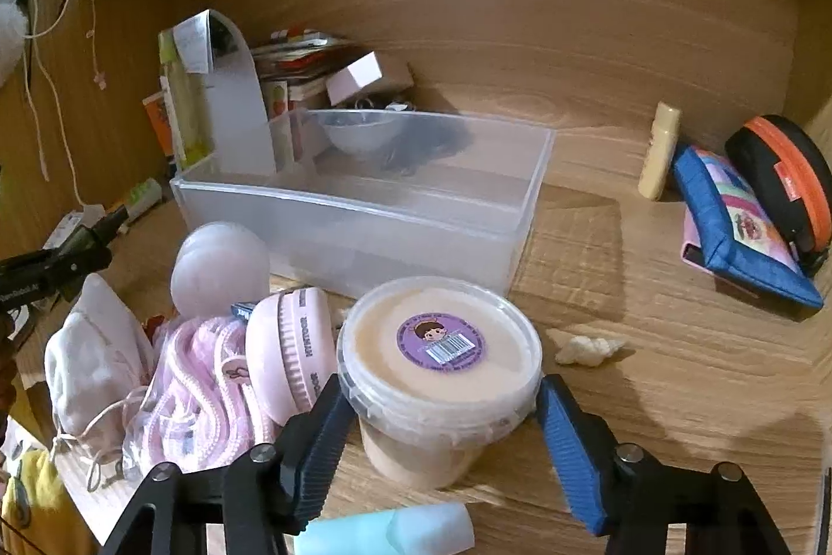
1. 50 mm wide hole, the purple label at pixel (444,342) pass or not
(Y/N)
Y.
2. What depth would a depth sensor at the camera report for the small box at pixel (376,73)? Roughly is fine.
About 304 mm.
